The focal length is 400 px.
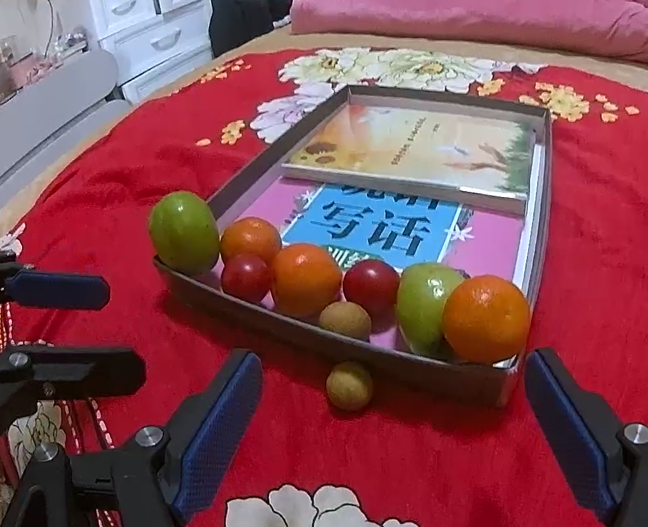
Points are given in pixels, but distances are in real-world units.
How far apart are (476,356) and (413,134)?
0.257m

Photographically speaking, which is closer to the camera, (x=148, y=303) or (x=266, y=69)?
(x=148, y=303)

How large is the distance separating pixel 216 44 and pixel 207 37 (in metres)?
0.054

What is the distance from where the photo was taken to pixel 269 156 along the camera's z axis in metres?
0.331

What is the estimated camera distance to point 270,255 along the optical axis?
0.788 ft

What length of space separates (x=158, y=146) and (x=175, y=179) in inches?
3.27

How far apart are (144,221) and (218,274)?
0.430 ft

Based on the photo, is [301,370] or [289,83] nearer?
[301,370]

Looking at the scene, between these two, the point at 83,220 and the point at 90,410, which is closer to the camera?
the point at 90,410

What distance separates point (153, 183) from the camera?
0.389 metres

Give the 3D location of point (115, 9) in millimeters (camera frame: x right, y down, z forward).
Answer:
(-785, -853, 1046)

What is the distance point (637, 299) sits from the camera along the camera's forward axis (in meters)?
0.182

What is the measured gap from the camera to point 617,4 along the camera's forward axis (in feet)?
1.533

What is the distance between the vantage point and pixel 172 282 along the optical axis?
24.6 centimetres

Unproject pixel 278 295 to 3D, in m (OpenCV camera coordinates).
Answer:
(-0.024, 0.017, 0.211)

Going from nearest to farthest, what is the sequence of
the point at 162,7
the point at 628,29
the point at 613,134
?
1. the point at 613,134
2. the point at 628,29
3. the point at 162,7

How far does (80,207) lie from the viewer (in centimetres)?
37.6

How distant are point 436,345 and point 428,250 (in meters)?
0.090

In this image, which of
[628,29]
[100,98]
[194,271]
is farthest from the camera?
[100,98]

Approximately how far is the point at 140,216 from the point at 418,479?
32.4 cm

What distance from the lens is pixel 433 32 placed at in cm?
63.4

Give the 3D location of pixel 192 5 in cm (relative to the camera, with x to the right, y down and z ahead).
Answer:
(-58.4, -101.1, 130.0)

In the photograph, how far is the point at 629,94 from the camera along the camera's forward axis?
0.343 metres
